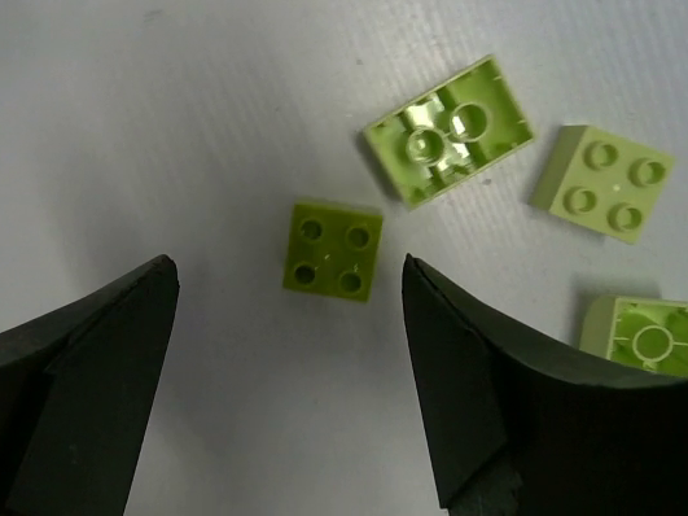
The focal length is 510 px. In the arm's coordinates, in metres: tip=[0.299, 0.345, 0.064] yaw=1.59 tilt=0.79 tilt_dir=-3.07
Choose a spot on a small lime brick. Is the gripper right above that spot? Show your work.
Small lime brick: pixel (333, 237)
Spot straight below the gripper: (296, 252)
Error right in the picture: about 0.013 m
Error up in the picture: about 0.006 m
Picture right, in the arm's axes = (cos(yaw), sin(yaw)) = (cos(1.59), sin(1.59)) = (-0.019, 1.000)
Picture up, in the arm's axes = (-sin(yaw), cos(yaw)) = (-1.000, -0.019)
Move = error right * picture right + error up * picture up = 0.013 * (-0.019, 1.000) + 0.006 * (-1.000, -0.019) = (-0.006, 0.013) m
Goal = tip + move = (0.299, 0.345) + (-0.006, 0.013) = (0.293, 0.358) m
Distance to move = sqrt((-0.006)^2 + 0.013^2) = 0.014 m
Lined up (within 0.02 m)? 0.014 < 0.02, so yes
